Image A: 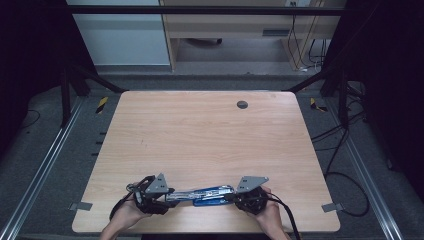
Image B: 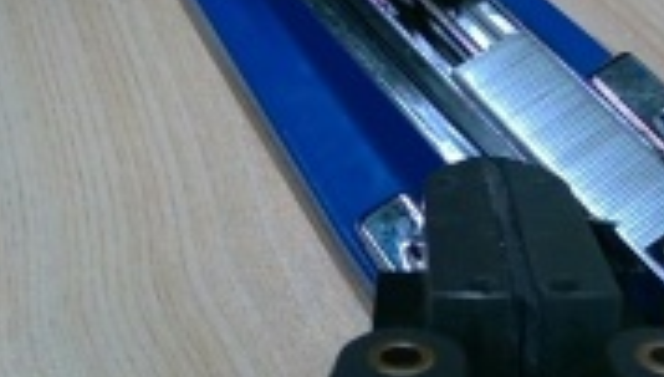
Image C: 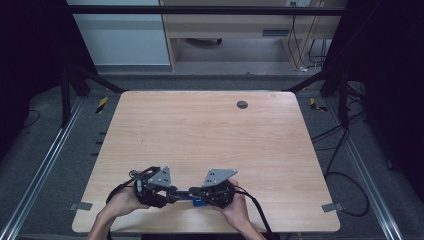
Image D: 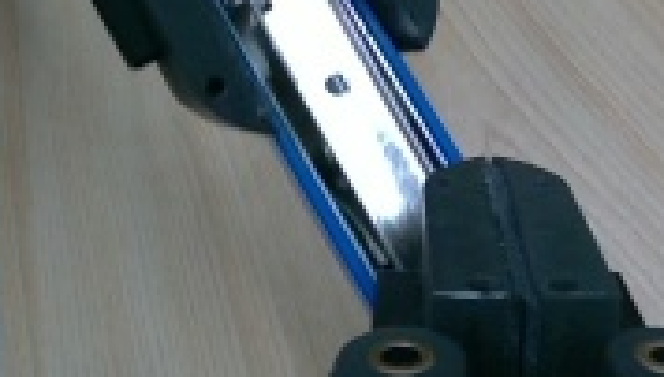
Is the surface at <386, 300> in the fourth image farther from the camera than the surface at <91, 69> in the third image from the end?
Nope
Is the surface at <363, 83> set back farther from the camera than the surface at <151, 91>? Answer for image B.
Nope
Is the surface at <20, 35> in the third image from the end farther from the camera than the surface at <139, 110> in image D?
Nope
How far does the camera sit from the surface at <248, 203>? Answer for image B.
14.3 cm
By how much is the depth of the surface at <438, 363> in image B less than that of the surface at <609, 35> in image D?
15.7 cm
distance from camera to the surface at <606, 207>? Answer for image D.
18.7 cm
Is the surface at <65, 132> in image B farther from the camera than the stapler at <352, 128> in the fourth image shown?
Yep
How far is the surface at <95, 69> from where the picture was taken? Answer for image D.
25.3 cm
